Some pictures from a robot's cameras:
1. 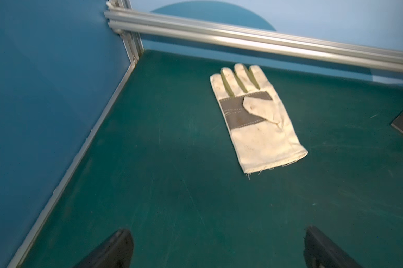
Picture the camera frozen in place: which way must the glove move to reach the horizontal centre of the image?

Left.

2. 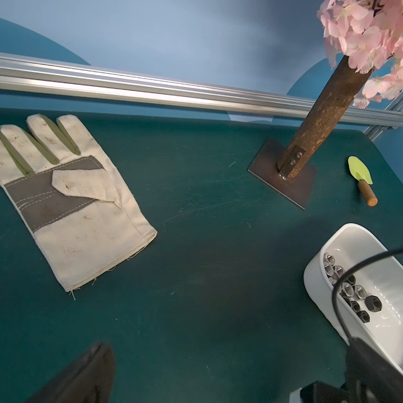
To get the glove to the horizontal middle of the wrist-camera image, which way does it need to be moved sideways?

Right.

